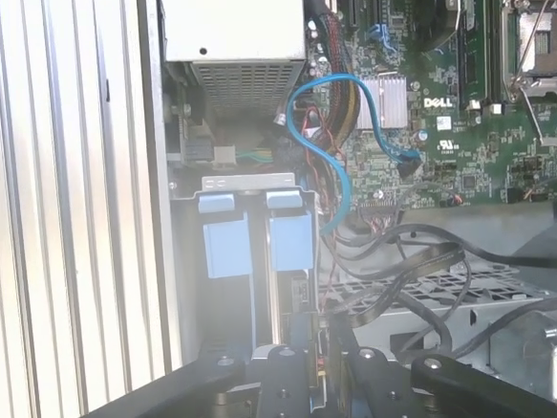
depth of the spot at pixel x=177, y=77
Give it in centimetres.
18.7
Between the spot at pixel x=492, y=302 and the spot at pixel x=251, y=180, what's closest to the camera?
spot at pixel x=251, y=180
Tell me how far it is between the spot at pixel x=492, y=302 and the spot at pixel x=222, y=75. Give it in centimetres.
23.3
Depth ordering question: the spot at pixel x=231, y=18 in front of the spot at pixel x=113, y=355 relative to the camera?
Yes.
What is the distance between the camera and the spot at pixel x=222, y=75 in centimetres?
18.8
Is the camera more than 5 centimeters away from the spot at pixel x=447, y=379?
Yes.
